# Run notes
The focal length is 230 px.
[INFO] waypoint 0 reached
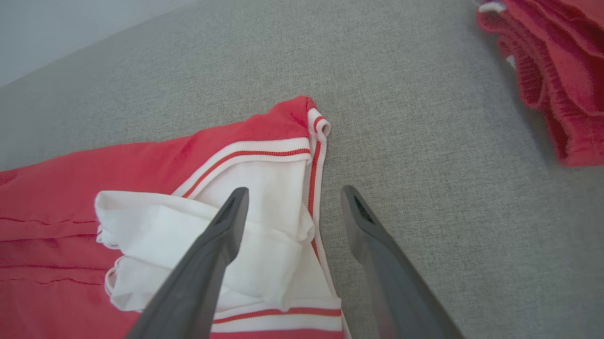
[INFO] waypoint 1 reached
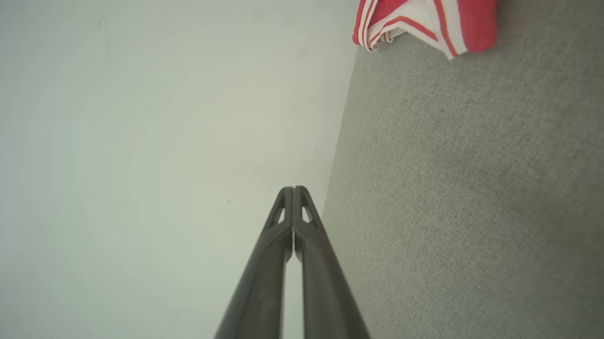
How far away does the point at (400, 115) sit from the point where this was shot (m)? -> 0.249 meters.
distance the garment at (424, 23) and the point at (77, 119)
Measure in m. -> 0.660 meters.
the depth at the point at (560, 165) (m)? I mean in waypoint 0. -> 0.133 meters.
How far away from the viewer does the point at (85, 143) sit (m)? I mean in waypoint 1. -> 0.502 meters.
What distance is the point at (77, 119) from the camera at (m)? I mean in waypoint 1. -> 0.483 meters.
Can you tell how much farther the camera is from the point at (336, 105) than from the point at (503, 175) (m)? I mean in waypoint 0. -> 0.037 meters.
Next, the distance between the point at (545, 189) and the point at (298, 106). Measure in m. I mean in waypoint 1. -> 0.506 meters.
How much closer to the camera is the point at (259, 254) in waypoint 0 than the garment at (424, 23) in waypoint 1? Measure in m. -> 0.025 meters.
